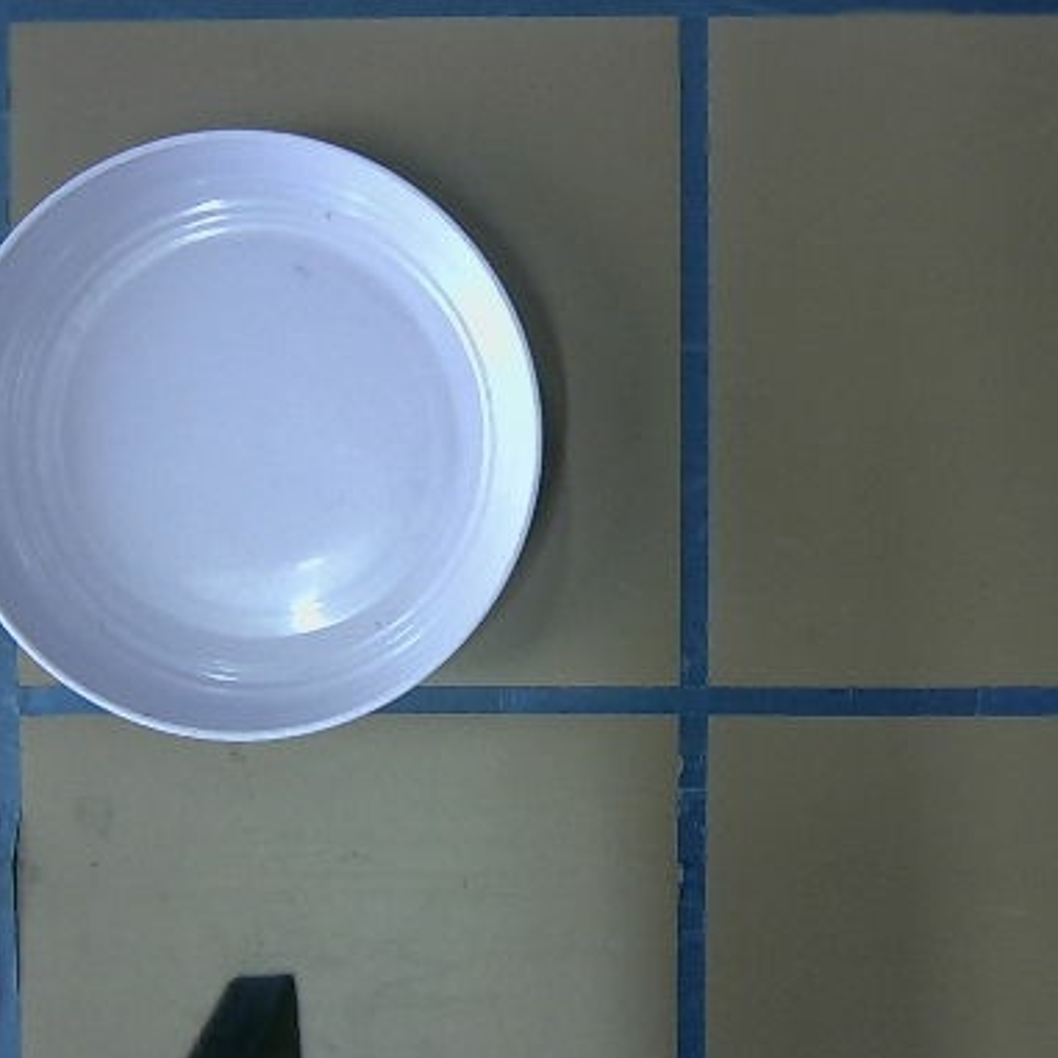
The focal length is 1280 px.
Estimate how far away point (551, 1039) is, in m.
0.45
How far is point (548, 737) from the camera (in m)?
0.45
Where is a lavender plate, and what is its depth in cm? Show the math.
Location: (242, 434)
Edges: (240, 131), (240, 740)
Size in the image = 740 − 131 = 609 px
Physical size ≈ 20.0 cm
Depth = focal length × physical size ÷ size in the image = 1280 × 20.0 ÷ 609 = 42.0 cm
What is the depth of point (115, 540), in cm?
44.4
